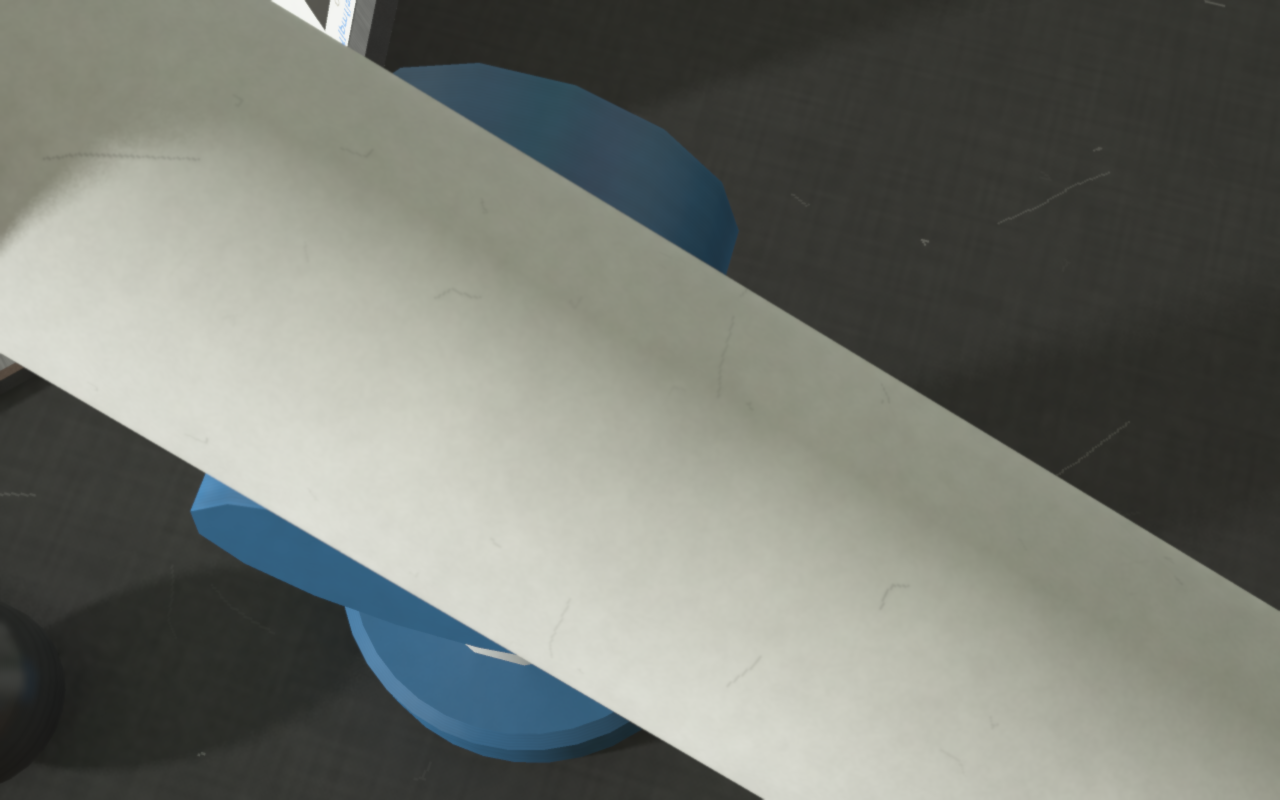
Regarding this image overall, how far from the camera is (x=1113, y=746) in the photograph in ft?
0.664

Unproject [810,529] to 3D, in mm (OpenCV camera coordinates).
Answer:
(23, 18, 201)

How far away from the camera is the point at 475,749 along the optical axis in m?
0.437

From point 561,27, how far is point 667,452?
375mm

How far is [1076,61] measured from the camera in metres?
0.536

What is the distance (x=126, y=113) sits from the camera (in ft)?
0.641

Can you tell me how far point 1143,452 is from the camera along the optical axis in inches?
19.01

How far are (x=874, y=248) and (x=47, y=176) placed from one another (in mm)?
354

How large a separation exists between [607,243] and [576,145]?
0.242 feet

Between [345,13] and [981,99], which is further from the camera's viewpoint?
[981,99]

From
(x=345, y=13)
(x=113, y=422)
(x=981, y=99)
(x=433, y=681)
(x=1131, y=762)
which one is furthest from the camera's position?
(x=981, y=99)

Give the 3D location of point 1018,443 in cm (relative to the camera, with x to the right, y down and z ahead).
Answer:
(12.4, 1.4, 48.4)

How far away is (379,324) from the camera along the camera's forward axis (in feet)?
0.645

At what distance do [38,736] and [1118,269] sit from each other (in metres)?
0.373

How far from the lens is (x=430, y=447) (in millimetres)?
198

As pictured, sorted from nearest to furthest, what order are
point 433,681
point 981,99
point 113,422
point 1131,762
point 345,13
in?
point 1131,762
point 433,681
point 345,13
point 113,422
point 981,99

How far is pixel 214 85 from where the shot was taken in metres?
0.199

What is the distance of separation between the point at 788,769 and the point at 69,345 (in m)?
0.116

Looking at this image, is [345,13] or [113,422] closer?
[345,13]

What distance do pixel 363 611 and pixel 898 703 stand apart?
0.159 m

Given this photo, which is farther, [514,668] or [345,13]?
[345,13]

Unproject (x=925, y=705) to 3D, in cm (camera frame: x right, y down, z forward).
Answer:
(3.9, 4.2, 20.2)

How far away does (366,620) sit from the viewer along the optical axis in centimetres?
43.0
